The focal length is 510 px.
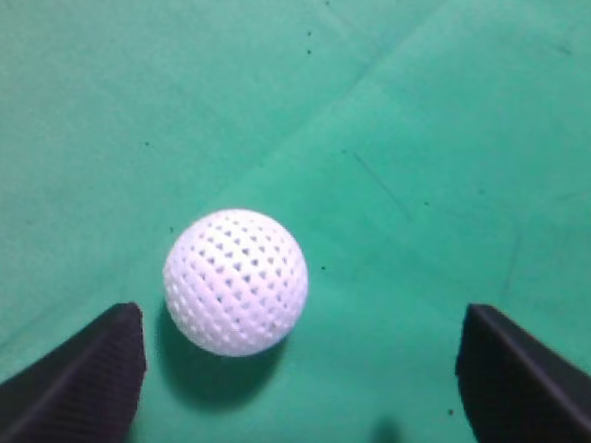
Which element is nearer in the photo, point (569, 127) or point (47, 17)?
point (47, 17)

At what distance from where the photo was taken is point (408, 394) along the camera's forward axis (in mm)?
173

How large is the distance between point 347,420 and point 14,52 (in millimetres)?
157

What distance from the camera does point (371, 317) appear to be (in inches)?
6.79

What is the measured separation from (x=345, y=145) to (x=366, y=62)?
0.029 metres

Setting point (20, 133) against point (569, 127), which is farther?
point (569, 127)

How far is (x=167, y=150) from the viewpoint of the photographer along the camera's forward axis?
16.6 centimetres

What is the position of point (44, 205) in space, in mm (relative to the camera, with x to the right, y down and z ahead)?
(-78, -5, 161)

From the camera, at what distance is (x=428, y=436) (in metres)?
0.174

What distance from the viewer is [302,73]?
171mm

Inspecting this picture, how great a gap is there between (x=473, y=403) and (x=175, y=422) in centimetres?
9.4

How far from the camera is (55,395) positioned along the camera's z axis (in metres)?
0.080

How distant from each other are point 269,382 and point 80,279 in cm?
6.8

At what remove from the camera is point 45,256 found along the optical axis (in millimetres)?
161

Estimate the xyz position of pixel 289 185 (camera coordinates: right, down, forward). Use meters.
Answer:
(-0.002, -0.012, 0.170)

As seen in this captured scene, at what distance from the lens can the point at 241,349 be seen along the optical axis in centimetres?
13.0

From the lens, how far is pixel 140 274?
0.537 ft

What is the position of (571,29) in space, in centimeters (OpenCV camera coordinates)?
(9.8, -6.8, 18.3)

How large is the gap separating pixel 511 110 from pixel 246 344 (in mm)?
123

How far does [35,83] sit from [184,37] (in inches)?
1.91
